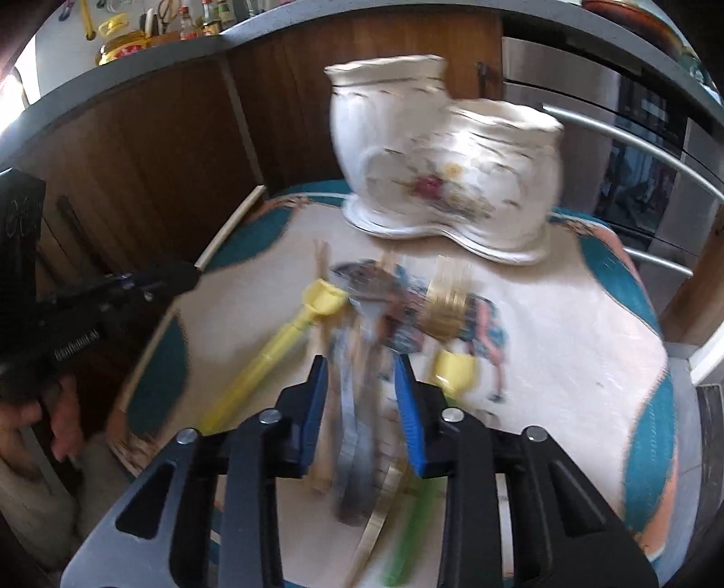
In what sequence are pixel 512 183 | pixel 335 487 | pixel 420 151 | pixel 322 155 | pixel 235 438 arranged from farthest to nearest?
pixel 322 155, pixel 420 151, pixel 512 183, pixel 335 487, pixel 235 438

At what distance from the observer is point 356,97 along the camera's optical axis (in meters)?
0.15

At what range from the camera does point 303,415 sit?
0.08m

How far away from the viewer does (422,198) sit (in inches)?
7.43

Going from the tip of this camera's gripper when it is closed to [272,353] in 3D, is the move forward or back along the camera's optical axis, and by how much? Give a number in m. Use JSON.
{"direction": "forward", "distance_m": 0.036}

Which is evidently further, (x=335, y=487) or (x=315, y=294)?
(x=315, y=294)

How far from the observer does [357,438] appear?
134 millimetres

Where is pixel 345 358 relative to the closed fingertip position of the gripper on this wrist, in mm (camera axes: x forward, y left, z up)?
(41, 9, -2)

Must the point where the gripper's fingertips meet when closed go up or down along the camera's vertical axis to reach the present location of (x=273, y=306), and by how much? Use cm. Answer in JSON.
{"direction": "up", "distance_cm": 2.9}

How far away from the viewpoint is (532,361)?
0.474 ft

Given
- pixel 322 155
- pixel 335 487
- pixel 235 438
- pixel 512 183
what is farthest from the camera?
pixel 322 155

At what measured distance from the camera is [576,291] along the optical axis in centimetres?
17.0

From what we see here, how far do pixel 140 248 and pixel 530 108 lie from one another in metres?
0.48

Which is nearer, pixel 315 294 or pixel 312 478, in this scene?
pixel 312 478

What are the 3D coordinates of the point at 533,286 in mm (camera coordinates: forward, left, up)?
(182, -133, 8)

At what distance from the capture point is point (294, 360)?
0.17m

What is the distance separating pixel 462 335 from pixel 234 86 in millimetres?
564

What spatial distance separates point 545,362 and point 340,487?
0.458 ft

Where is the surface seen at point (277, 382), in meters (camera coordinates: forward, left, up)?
(0.163, 0.050, -0.054)

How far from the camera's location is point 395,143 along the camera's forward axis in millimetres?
158

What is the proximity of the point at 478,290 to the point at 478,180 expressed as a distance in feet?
0.26

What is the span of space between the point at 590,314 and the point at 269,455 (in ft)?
0.72

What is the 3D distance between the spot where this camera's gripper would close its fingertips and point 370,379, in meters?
0.03

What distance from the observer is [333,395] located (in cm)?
15.4

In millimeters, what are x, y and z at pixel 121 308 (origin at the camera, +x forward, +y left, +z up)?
(99, 115, -6)

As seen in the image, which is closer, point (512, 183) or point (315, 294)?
point (512, 183)

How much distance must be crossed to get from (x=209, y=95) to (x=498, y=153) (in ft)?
1.60
